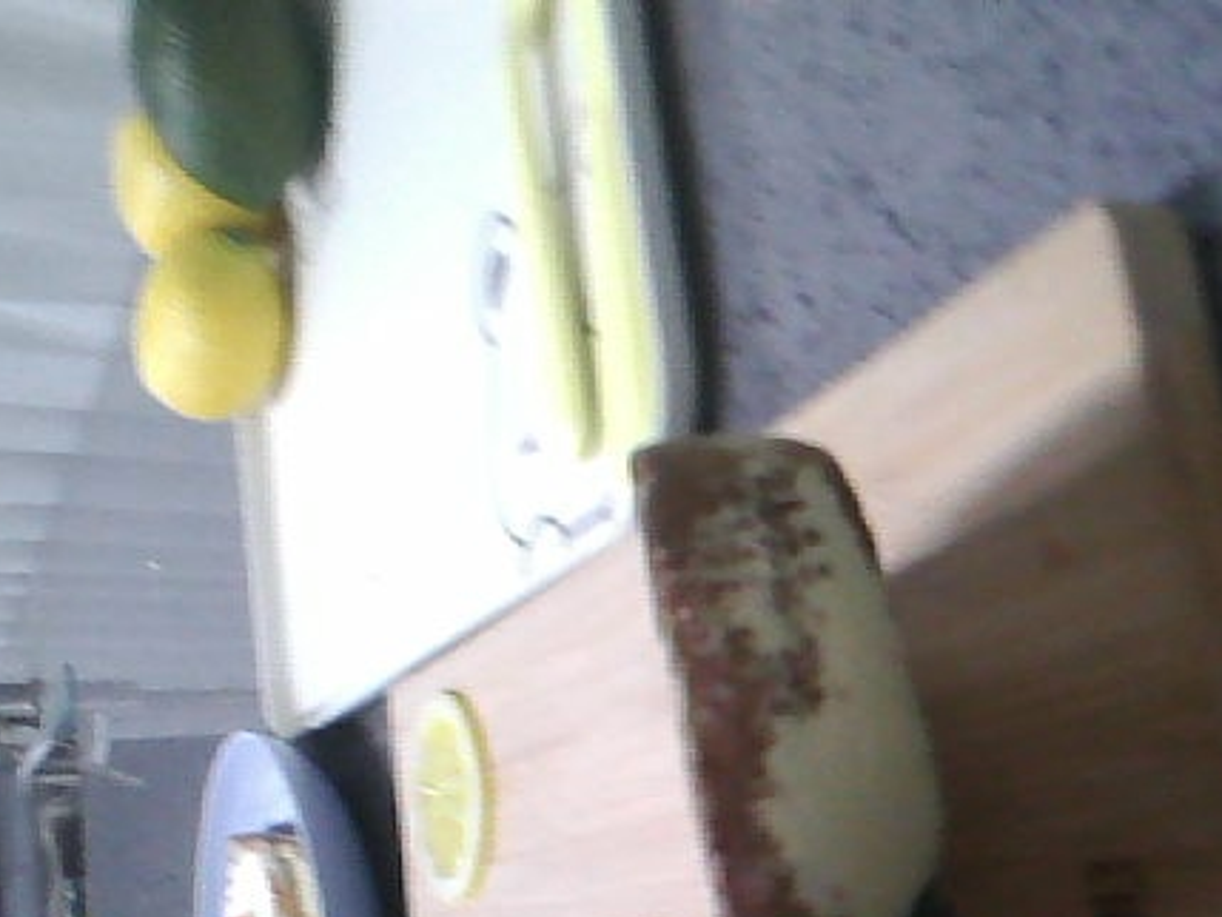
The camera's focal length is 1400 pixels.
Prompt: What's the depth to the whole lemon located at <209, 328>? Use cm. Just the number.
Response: 56.2

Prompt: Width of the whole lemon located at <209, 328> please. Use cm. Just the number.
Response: 6.2

